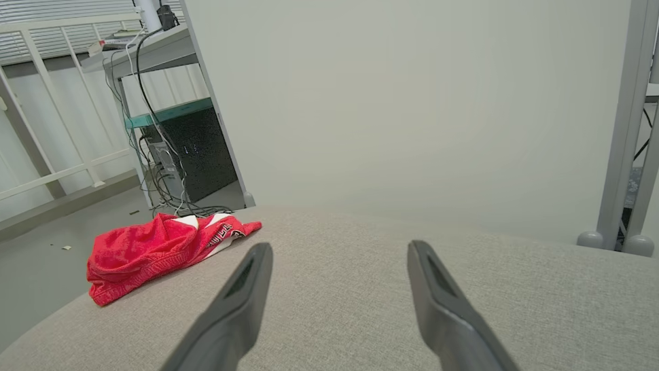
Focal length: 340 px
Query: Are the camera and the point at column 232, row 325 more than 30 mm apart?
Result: yes
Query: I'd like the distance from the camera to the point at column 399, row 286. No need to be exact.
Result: 324 mm
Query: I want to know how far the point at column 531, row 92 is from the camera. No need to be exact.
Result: 554 mm
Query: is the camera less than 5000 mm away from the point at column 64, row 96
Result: yes
